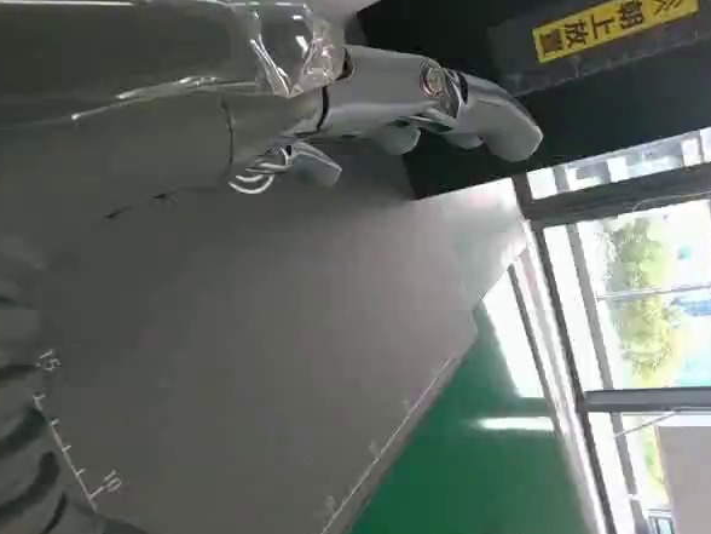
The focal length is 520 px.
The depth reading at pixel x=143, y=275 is 7.9 inches.
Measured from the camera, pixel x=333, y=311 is 12.3 inches away.
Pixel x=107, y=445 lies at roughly 7.0 inches from the camera.
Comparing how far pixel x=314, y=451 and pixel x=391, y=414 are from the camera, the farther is pixel x=391, y=414.
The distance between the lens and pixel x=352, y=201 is 14.0 inches.
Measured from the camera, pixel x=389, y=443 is 13.5 inches away.
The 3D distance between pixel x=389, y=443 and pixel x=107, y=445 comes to 8.1 inches.
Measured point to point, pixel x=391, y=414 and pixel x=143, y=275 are 8.2 inches apart.
